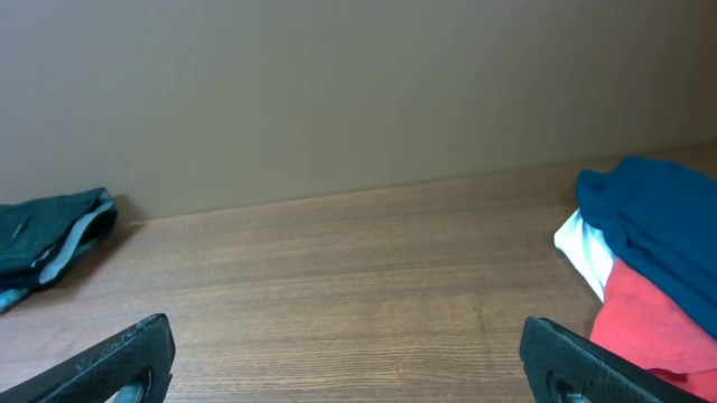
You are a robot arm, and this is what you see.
Determine whether the spot at x=220, y=371 is located at a distance greater than 80 centimetres from the camera. Yes or no? No
Less than 60 centimetres between the lens and the spot at x=521, y=385? Yes or no? Yes
Is the spot at x=193, y=41 further away from the camera than the spot at x=21, y=381? Yes or no? Yes
The spot at x=227, y=336 nearer to the lens than the spot at x=680, y=67? Yes or no? Yes
Is the spot at x=434, y=56 nearer than 80 centimetres to the camera or not? Yes or no? Yes
